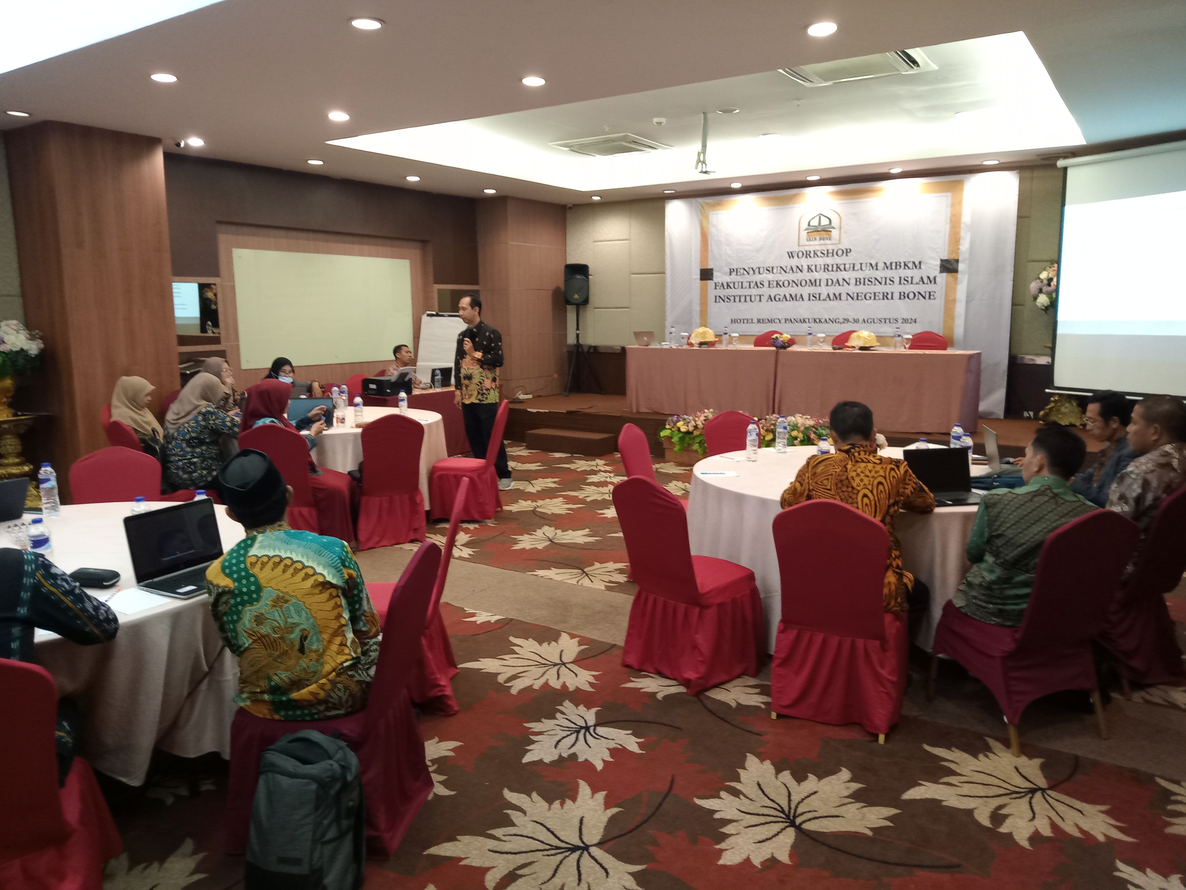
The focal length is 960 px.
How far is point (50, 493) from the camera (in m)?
3.997
